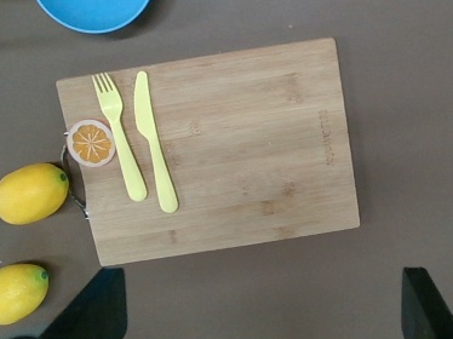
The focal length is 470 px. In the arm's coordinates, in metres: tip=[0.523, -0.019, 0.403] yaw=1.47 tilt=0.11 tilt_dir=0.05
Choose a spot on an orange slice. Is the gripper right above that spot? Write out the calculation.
Orange slice: at (92, 144)
Spot straight below the gripper: (280, 88)
Gap right in the picture ≈ -0.223 m
Gap up in the picture ≈ -0.061 m
Picture right, in the arm's axes = (cos(yaw), sin(yaw)) = (cos(1.47), sin(1.47)) = (0.101, 0.995)
Picture up, in the arm's axes = (-sin(yaw), cos(yaw)) = (-0.995, 0.101)
Move = gap right × picture right + gap up × picture up = -0.223 × (0.101, 0.995) + (-0.061) × (-0.995, 0.101) = (0.038, -0.228) m
Target = tip + move = (0.523, -0.019) + (0.038, -0.228) = (0.561, -0.247) m
Length of the move = √(0.038² + (-0.228)²) = 0.231 m
Lined up (within 0.02 m)? 0.231 ≥ 0.02, so no
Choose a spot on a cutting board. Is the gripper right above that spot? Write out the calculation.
Cutting board: at (244, 151)
Spot straight below the gripper: (280, 88)
Gap right in the picture ≈ -0.046 m
Gap up in the picture ≈ -0.075 m
Picture right, in the arm's axes = (cos(yaw), sin(yaw)) = (cos(1.47), sin(1.47)) = (0.101, 0.995)
Picture up, in the arm's axes = (-sin(yaw), cos(yaw)) = (-0.995, 0.101)
Move = gap right × picture right + gap up × picture up = -0.046 × (0.101, 0.995) + (-0.075) × (-0.995, 0.101) = (0.070, -0.053) m
Target = tip + move = (0.523, -0.019) + (0.070, -0.053) = (0.593, -0.072) m
Length of the move = √(0.070² + (-0.053)²) = 0.088 m
Lined up (within 0.02 m)? 0.088 ≥ 0.02, so no
